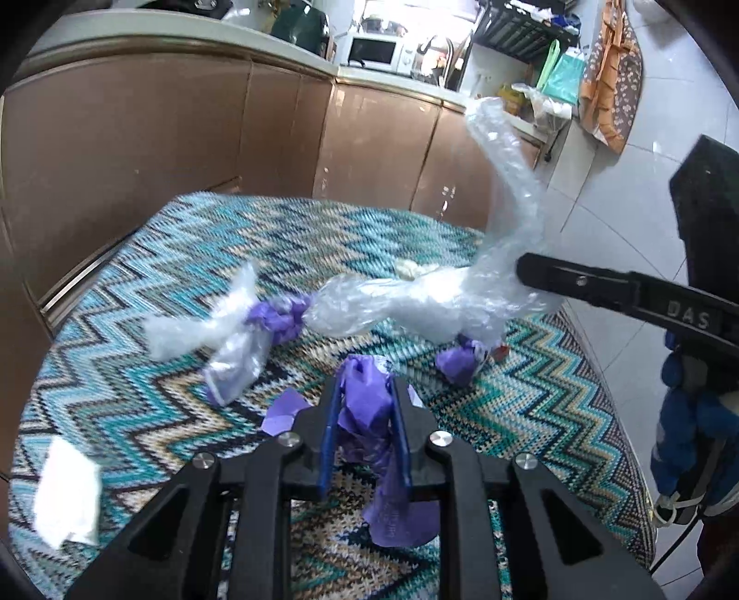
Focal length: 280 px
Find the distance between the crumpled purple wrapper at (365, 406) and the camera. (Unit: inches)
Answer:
Roughly 4.3 inches from the viewpoint.
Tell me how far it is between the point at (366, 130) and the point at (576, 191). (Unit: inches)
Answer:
approx 34.4 inches
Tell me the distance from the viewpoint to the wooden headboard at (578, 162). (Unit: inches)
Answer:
I don't see a wooden headboard.
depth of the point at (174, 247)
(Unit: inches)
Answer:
10.4 inches, roughly.
